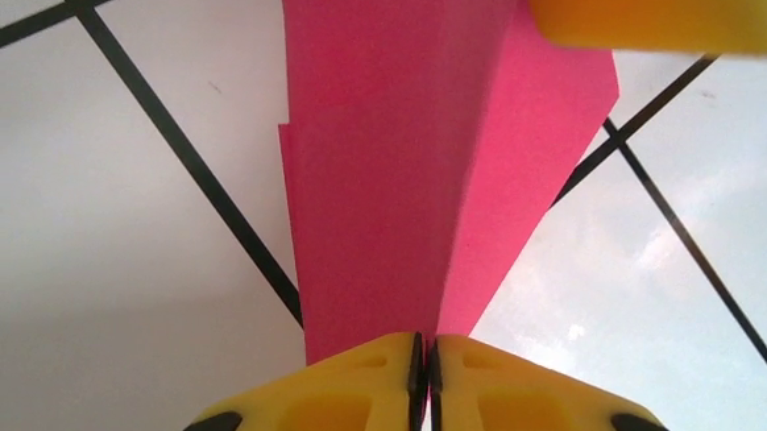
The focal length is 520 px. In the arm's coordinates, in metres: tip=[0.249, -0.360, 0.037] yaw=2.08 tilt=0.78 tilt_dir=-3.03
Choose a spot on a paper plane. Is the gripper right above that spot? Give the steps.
Paper plane: at (396, 112)
Where the gripper would land: (382, 344)
Error right in the image ≈ 0.001 m
Error up in the image ≈ 0.055 m
Image right, in the arm's axes = (cos(yaw), sin(yaw)) = (cos(2.08), sin(2.08)) = (-0.487, 0.873)
Image up, in the arm's axes = (-sin(yaw), cos(yaw)) = (-0.873, -0.487)
Move = error right × image right + error up × image up = 0.001 × (-0.487, 0.873) + 0.055 × (-0.873, -0.487) = (-0.049, -0.026) m
New position = tip + move = (0.249, -0.360) + (-0.049, -0.026) = (0.200, -0.386) m
Length of the move = √((-0.049)² + (-0.026)²) = 0.055 m
Lined up (within 0.02 m)? 0.055 ≥ 0.02, so no
